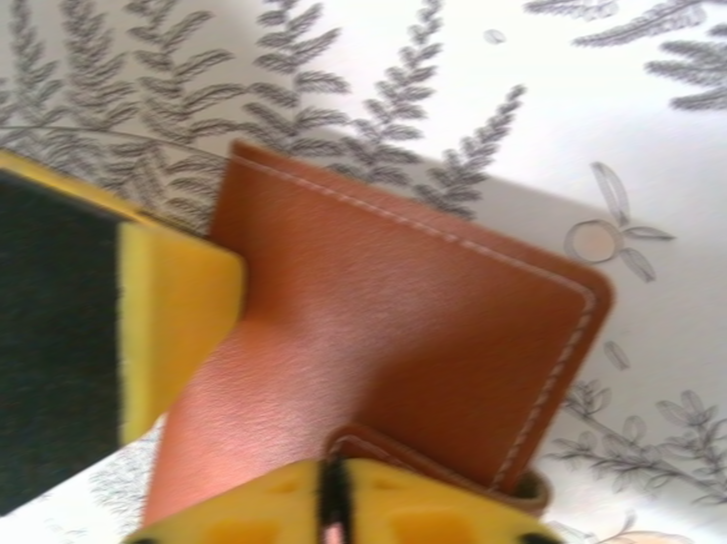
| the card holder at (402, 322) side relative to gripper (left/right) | Right. |
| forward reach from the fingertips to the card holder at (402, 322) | 1.1 cm. |
